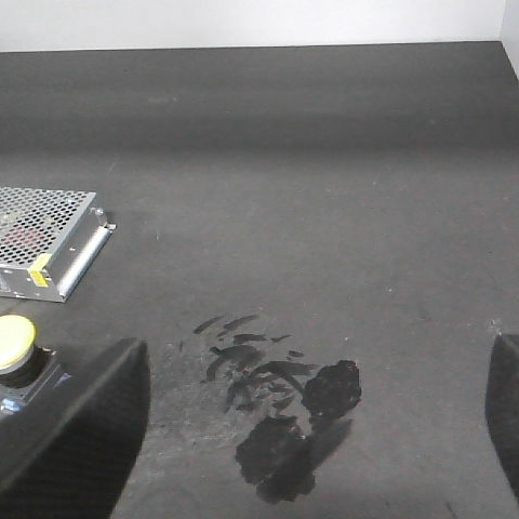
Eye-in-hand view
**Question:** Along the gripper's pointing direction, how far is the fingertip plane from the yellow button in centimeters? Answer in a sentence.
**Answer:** The approach-axis offset between the TCP and the yellow button is 18.2 cm.

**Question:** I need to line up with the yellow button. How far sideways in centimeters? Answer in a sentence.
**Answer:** Taken left-right from the claw, the yellow button is located 18.7 cm to the left.

